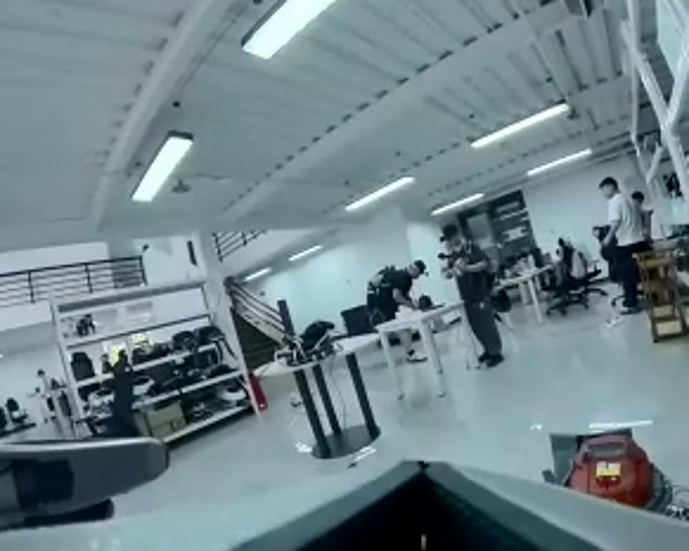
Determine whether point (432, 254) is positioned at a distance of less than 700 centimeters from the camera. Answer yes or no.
yes
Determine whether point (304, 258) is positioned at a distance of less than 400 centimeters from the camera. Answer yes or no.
no
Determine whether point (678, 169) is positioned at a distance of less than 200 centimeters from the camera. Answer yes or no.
yes
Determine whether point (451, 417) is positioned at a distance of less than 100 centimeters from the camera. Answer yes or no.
no
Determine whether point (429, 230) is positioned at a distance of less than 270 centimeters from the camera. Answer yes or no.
no
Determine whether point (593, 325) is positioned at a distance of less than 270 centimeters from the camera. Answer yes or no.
no
